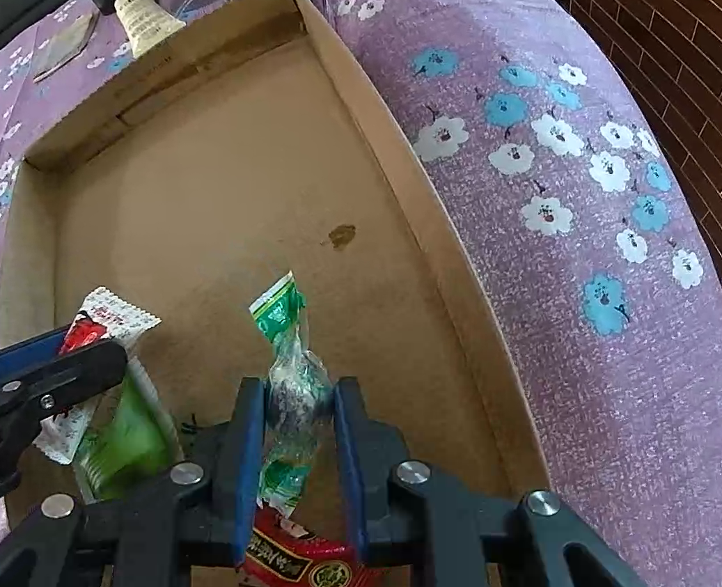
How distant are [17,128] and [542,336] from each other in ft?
1.60

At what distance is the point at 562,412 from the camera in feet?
0.44

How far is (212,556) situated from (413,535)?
37 millimetres

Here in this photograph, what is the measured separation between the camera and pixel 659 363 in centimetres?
13.5

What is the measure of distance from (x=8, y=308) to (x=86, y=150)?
0.12 metres

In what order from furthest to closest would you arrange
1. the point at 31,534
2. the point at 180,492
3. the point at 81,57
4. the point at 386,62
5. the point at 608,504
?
the point at 81,57 → the point at 386,62 → the point at 608,504 → the point at 180,492 → the point at 31,534

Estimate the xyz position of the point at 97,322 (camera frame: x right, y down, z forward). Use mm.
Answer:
(-105, 13, 149)

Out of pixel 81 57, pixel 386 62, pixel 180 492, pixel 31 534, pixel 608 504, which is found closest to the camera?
pixel 31 534

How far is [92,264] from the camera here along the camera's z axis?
199 millimetres

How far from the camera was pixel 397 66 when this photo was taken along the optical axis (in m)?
0.20

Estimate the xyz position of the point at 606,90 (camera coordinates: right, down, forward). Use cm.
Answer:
(14.3, -11.0, 19.3)

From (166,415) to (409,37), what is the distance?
226 millimetres

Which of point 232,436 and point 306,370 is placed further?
point 306,370

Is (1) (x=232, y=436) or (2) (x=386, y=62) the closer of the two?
(1) (x=232, y=436)

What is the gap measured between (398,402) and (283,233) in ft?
0.27

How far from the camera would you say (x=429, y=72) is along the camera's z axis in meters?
0.20

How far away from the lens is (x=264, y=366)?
15.8cm

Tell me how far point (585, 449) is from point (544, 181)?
0.11 metres

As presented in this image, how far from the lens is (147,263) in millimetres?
188

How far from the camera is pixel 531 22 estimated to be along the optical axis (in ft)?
0.70

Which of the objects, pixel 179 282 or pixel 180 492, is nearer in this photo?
pixel 180 492

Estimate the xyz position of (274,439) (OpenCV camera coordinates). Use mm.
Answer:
(-24, 42, 116)

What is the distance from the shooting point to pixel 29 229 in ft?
0.65
